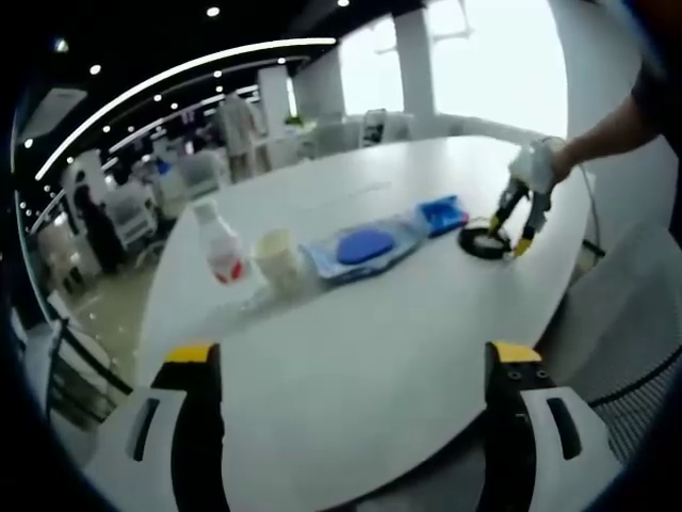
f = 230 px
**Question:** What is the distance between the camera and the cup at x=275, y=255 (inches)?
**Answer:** Roughly 11.3 inches from the viewpoint.

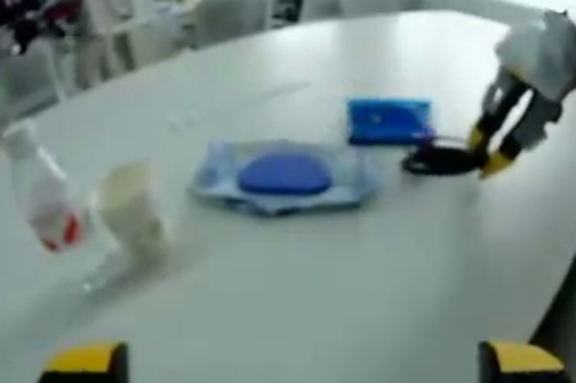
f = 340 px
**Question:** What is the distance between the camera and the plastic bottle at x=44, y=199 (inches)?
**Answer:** Roughly 8.5 inches from the viewpoint.

